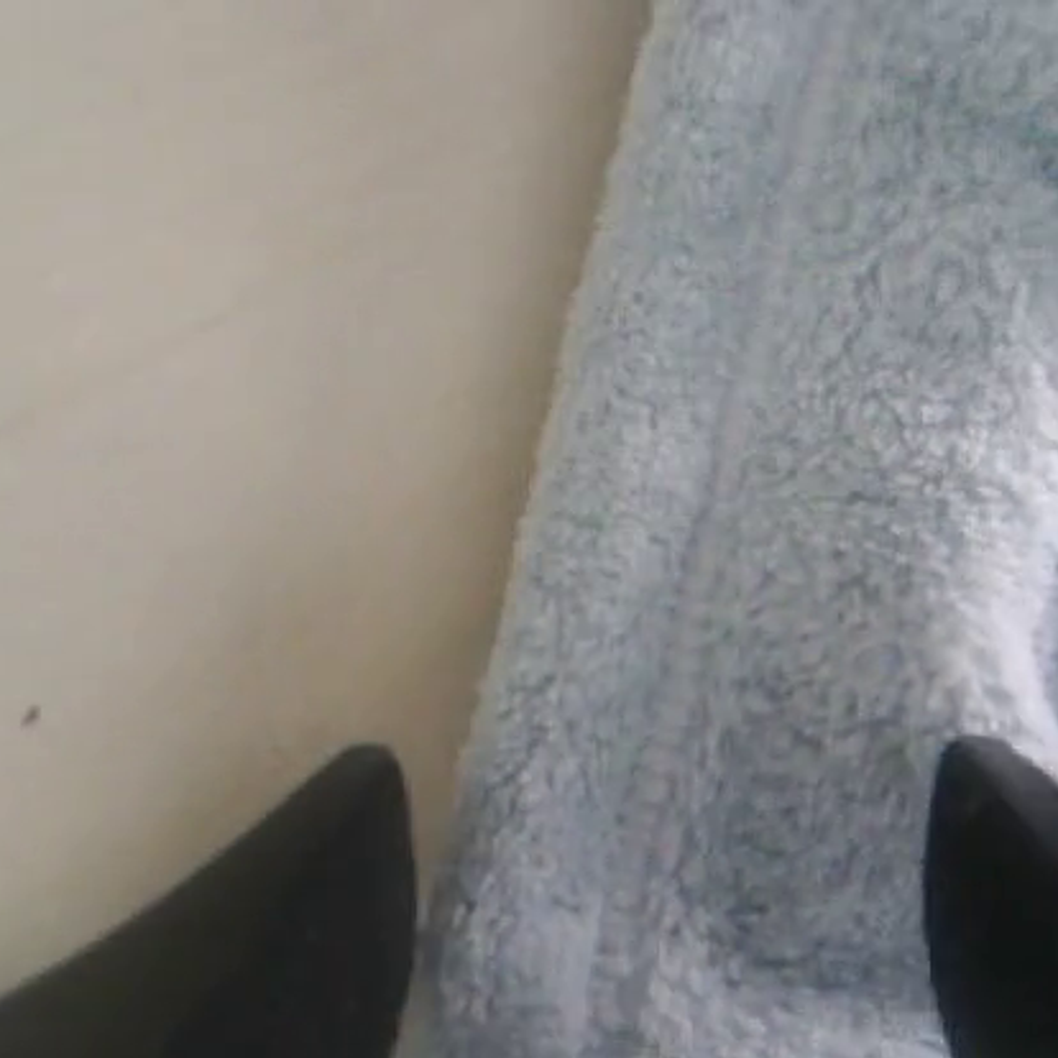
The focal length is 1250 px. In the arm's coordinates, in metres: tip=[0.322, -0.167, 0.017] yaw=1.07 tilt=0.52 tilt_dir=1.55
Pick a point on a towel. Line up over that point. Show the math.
Towel: at (701, 512)
Going straight down, the gripper lands at: (605, 829)
Gap right in the image ≈ 0.013 m
Gap up in the image ≈ 0.034 m
Image right, in the arm's axes = (cos(yaw), sin(yaw)) = (cos(1.07), sin(1.07)) = (0.480, 0.877)
Image up, in the arm's axes = (-sin(yaw), cos(yaw)) = (-0.877, 0.480)
Move = gap right · image right + gap up · image up = 0.013 · (0.480, 0.877) + 0.034 · (-0.877, 0.480) = (-0.024, 0.028) m
Goal = tip + move = (0.322, -0.167) + (-0.024, 0.028) = (0.298, -0.139) m
Length of the move = √((-0.024)² + 0.028²) = 0.037 m
Lined up to begin with (within 0.02 m)? 0.037 ≥ 0.02, so no
